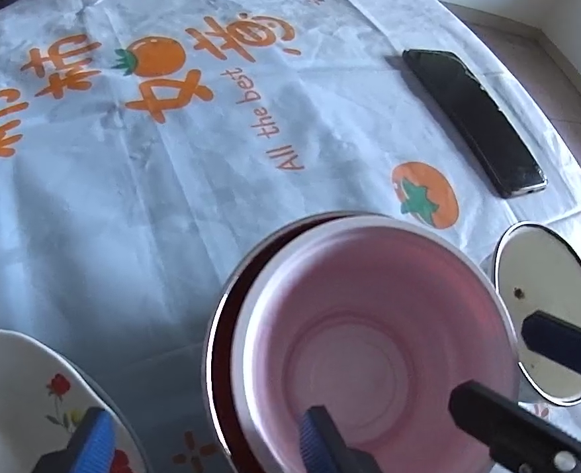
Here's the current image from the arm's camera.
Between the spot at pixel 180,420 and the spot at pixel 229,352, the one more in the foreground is the spot at pixel 229,352.
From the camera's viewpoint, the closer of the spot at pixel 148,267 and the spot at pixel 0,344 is the spot at pixel 0,344.
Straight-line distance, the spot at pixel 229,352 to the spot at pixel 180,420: 6.5 cm.
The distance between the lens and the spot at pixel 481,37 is 228.0 cm.
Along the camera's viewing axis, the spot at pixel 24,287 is 17.8 cm out.
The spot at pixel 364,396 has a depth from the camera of 17.2 cm.
